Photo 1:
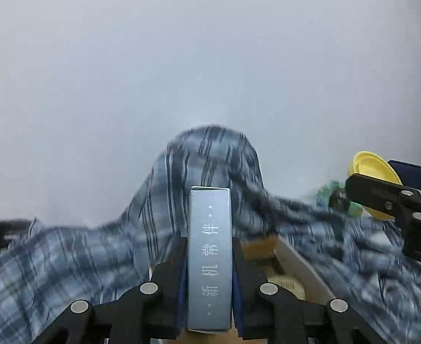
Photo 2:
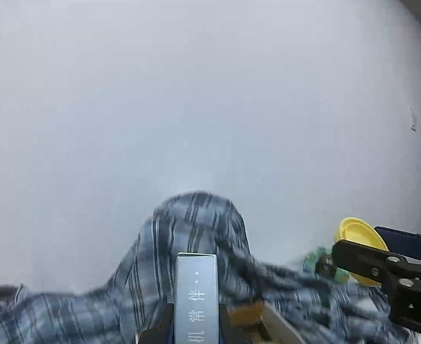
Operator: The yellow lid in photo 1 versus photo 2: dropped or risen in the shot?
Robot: risen
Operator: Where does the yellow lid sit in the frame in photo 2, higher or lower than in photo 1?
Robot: lower
